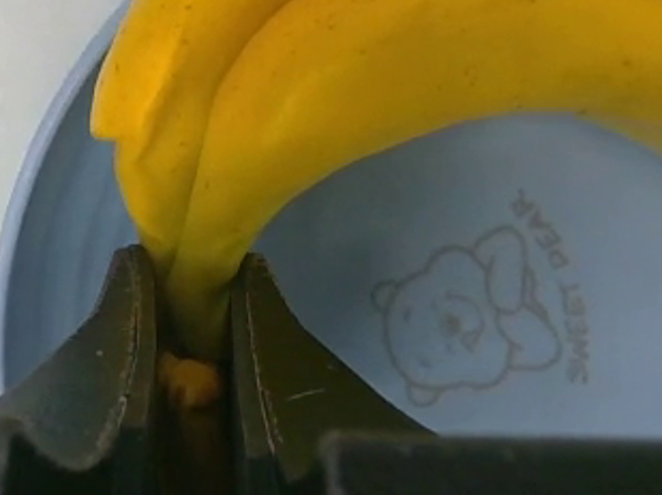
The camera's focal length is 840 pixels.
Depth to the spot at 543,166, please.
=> 18.9 cm
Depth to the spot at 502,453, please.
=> 3.6 cm
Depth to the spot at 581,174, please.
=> 19.1 cm
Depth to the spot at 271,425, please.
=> 7.9 cm
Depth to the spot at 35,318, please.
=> 17.7 cm
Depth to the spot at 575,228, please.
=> 19.5 cm
